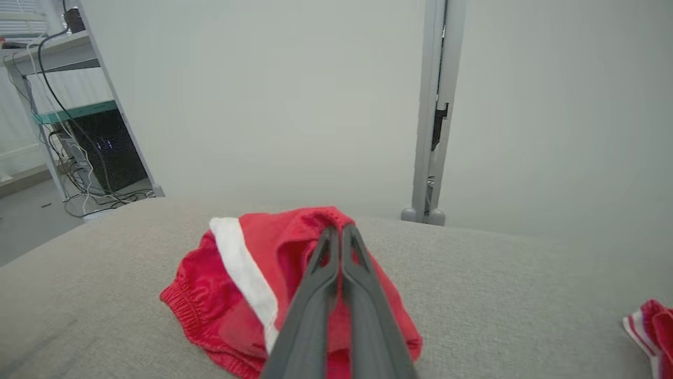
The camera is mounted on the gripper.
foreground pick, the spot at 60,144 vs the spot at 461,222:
spot at 461,222
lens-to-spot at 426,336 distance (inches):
9.0
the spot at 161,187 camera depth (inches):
40.1
